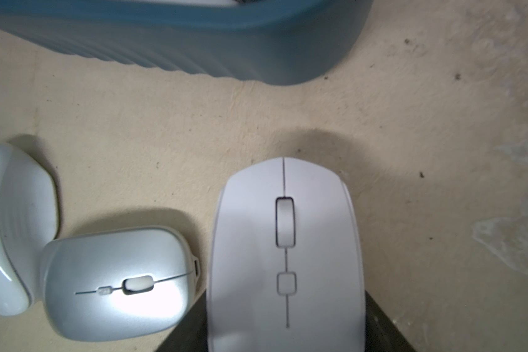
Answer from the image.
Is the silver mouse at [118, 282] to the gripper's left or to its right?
Left.
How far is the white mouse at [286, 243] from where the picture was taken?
Approx. 7.0 centimetres.
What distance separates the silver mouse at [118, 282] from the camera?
Approx. 11.6 centimetres.
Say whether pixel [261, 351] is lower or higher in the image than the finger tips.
Lower.
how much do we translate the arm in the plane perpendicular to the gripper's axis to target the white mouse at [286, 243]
0.1 centimetres to the left, then 4.0 centimetres up.
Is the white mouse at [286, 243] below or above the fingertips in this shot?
Above.
